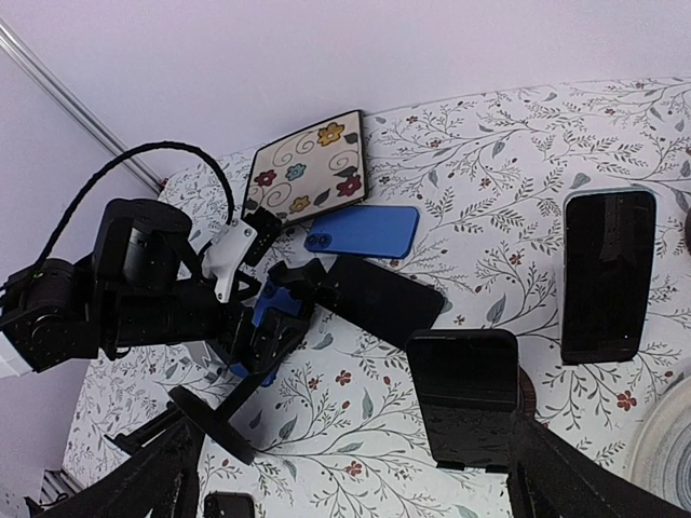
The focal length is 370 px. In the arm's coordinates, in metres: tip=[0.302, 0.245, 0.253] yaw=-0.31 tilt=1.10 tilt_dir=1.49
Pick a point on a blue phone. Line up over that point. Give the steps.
Blue phone: at (368, 231)
Going straight down, the gripper lands at: (464, 461)
Offset right in the image ≈ -0.077 m
Offset up in the image ≈ 0.274 m
Image right, in the arm's axes = (cos(yaw), sin(yaw)) = (cos(-0.31), sin(-0.31)) = (0.952, -0.305)
Image up, in the arm's axes = (-sin(yaw), cos(yaw)) = (0.305, 0.952)
Move = offset right * image right + offset up * image up = -0.077 * (0.952, -0.305) + 0.274 * (0.305, 0.952) = (0.010, 0.284) m
New position = tip + move = (0.302, 0.245) + (0.010, 0.284) = (0.312, 0.529) m
Length of the move = sqrt(0.010^2 + 0.284^2) = 0.284 m
Lined up already (within 0.02 m)? 0.284 >= 0.02, so no
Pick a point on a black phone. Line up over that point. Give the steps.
Black phone: at (219, 504)
Going straight down, the gripper lands at: (464, 461)
Offset right in the image ≈ -0.272 m
Offset up in the image ≈ -0.044 m
Image right, in the arm's axes = (cos(yaw), sin(yaw)) = (cos(-0.31), sin(-0.31)) = (0.952, -0.305)
Image up, in the arm's axes = (-sin(yaw), cos(yaw)) = (0.305, 0.952)
Move = offset right * image right + offset up * image up = -0.272 * (0.952, -0.305) + (-0.044) * (0.305, 0.952) = (-0.272, 0.041) m
New position = tip + move = (0.302, 0.245) + (-0.272, 0.041) = (0.030, 0.286) m
Length of the move = sqrt((-0.272)^2 + 0.041^2) = 0.275 m
Lined up already (within 0.02 m)? 0.275 >= 0.02, so no
